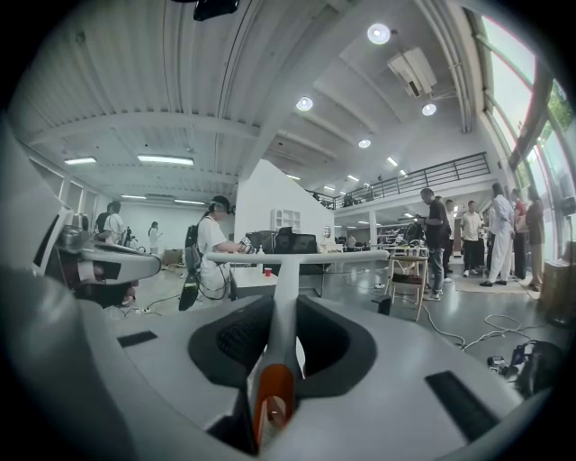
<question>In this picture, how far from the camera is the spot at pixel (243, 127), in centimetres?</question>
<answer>about 174.9 centimetres</answer>
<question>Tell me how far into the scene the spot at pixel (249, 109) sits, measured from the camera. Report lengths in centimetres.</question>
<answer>about 152.2 centimetres</answer>
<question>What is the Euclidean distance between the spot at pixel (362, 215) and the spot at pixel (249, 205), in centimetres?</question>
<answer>about 524.6 centimetres</answer>
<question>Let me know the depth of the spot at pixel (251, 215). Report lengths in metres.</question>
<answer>about 3.717 metres</answer>
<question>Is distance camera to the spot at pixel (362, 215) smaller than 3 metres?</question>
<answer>no</answer>
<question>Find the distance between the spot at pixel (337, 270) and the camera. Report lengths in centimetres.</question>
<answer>about 367.5 centimetres</answer>
